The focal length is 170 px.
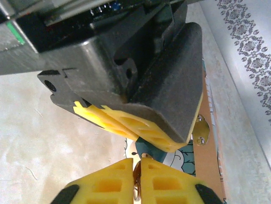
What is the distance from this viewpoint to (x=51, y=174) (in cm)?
15.0

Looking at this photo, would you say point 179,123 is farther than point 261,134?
No

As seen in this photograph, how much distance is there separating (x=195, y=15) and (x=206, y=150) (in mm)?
532

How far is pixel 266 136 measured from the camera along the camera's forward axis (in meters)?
0.497

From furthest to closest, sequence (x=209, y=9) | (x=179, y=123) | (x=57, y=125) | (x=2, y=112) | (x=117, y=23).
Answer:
(x=209, y=9) > (x=57, y=125) > (x=2, y=112) > (x=179, y=123) > (x=117, y=23)

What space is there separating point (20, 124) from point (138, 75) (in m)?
0.143

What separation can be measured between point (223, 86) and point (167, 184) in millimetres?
454

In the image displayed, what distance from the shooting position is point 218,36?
57.8 centimetres

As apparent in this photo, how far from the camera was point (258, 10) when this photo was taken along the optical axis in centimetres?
49.4

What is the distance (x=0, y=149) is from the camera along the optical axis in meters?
0.134

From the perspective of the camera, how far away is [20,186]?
0.440 feet

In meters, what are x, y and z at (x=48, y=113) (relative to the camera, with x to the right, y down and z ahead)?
(-0.087, 0.010, 0.165)

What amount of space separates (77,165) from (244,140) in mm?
426

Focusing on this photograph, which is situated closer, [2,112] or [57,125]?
[2,112]

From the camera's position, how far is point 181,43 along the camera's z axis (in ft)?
0.221

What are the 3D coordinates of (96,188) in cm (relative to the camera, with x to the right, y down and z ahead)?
(-1.6, 3.4, 6.6)

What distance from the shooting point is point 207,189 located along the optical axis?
0.199ft
